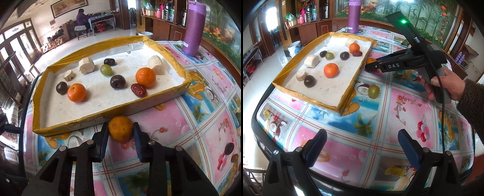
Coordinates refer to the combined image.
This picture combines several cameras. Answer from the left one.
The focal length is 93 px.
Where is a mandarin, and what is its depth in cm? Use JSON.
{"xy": [120, 130], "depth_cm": 10.2}
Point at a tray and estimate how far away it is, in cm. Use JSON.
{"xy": [90, 119], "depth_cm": 10.7}
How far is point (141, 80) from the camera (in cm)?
14.6
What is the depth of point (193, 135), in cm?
10.5
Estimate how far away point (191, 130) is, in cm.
11.0
